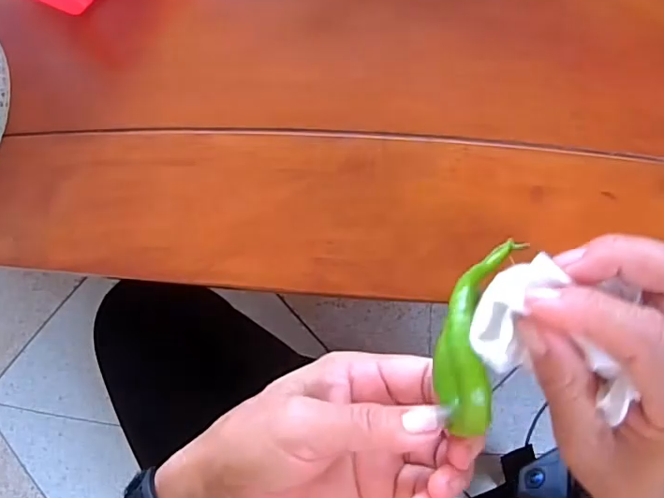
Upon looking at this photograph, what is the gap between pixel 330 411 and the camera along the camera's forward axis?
21.4cm

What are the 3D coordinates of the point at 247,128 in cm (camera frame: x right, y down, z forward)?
(-4.7, -6.7, 31.3)

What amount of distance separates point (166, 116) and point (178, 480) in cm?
20.1

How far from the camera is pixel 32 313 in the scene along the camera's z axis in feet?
2.98

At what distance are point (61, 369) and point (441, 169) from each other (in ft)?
2.70

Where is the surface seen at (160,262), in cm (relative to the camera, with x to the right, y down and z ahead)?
(-9.5, 0.7, 30.9)

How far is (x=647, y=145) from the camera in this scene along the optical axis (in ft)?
0.93

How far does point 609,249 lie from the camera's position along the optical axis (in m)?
0.17

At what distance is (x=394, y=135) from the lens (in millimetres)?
302

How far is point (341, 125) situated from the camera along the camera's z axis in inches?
12.05

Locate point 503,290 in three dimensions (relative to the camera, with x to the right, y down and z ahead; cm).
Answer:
(5.7, 1.4, 18.6)

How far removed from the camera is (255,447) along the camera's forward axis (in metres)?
0.21

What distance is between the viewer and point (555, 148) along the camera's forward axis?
0.952 ft

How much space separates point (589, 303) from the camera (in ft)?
0.54
